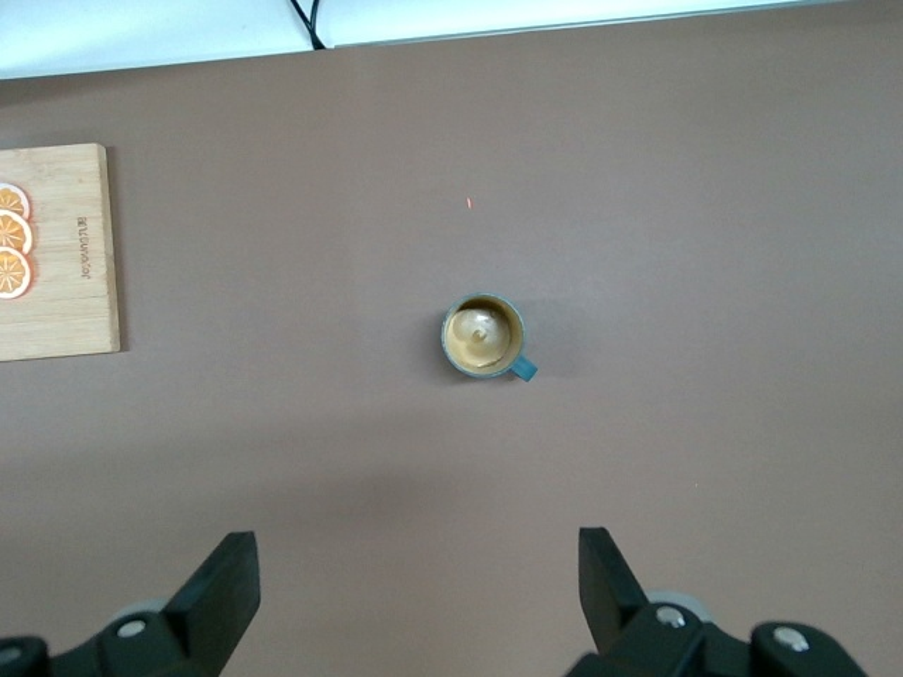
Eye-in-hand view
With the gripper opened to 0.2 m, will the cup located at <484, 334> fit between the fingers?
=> Yes.
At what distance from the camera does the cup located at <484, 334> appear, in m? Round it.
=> 0.62
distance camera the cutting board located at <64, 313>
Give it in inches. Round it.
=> 24
